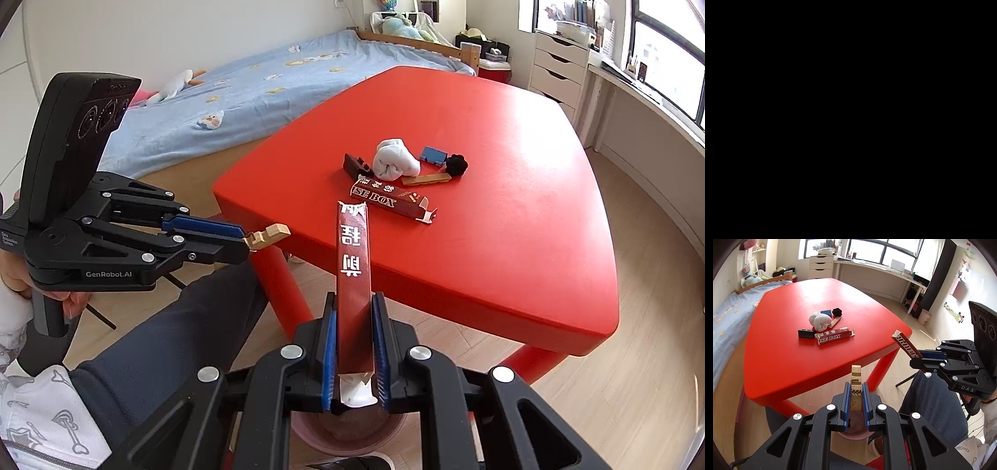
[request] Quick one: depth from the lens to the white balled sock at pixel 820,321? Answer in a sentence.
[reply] The white balled sock at pixel 820,321 sits about 9.1 inches away.
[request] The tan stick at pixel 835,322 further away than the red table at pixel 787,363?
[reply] yep
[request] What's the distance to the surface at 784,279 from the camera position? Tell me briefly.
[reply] It's roughly 24.9 inches from the lens.
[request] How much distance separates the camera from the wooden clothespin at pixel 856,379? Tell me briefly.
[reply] About 5.0 inches from the camera.
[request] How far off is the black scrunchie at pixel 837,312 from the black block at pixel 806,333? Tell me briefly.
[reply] 4.7 inches
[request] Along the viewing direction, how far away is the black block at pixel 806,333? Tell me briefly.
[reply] It's about 8.9 inches away.
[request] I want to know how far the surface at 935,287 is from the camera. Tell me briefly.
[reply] It's 41.4 inches away.
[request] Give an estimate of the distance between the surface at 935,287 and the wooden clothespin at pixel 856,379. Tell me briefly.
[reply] Roughly 74.6 inches in a straight line.
